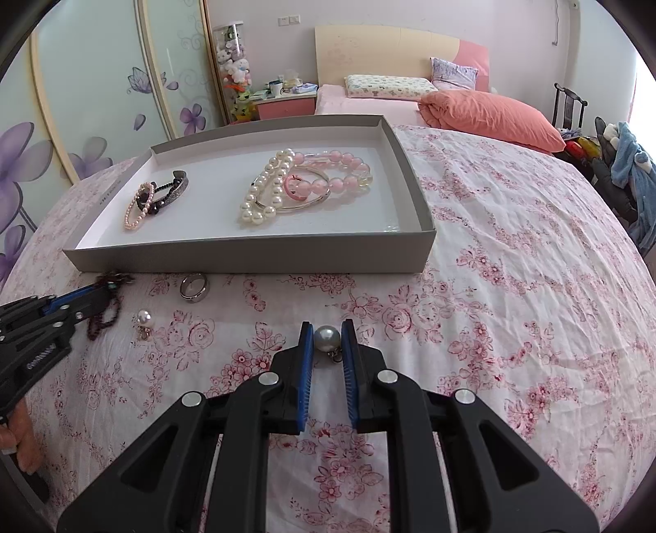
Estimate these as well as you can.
The camera sees the spot at pixel [291, 327] at a depth of 13.4 cm.
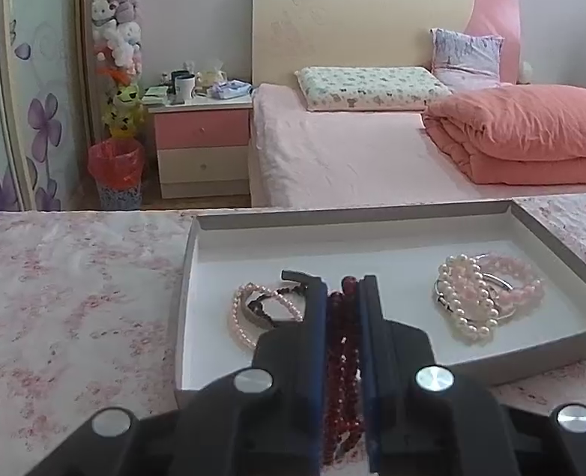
The camera sees the spot at pixel [499, 416] at a depth of 6.9 cm.
